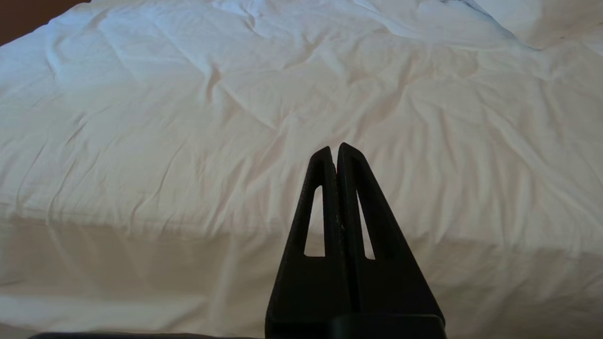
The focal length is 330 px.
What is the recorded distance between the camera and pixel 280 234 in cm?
36.7

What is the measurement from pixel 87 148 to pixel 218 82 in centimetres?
21.5

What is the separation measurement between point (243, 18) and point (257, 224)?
0.57 metres

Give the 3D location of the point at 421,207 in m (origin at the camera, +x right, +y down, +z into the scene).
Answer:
(0.130, 0.042, 0.352)

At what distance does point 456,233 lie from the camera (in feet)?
1.12

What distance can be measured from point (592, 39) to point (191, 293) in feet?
2.70

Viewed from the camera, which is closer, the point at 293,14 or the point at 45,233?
the point at 45,233

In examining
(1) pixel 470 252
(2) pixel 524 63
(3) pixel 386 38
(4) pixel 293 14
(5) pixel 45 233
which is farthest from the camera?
(4) pixel 293 14

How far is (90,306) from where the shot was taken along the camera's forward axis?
52.0cm

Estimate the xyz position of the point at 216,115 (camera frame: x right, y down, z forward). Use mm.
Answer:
(-120, -77, 469)

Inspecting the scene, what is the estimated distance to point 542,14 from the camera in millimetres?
567

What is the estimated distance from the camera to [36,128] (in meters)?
0.47

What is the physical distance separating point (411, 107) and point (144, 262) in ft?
1.38

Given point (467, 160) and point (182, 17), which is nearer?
point (467, 160)

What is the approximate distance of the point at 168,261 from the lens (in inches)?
16.53

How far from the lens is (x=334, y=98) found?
1.595ft

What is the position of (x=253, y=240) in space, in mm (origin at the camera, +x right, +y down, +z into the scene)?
(-54, 81, 373)

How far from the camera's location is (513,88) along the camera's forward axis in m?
0.49

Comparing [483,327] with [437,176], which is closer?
[437,176]

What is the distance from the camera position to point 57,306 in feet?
1.73

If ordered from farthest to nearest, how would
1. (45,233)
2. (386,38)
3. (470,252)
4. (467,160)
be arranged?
1. (386,38)
2. (45,233)
3. (467,160)
4. (470,252)

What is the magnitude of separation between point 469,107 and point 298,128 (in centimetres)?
24.4

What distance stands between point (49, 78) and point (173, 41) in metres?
0.23
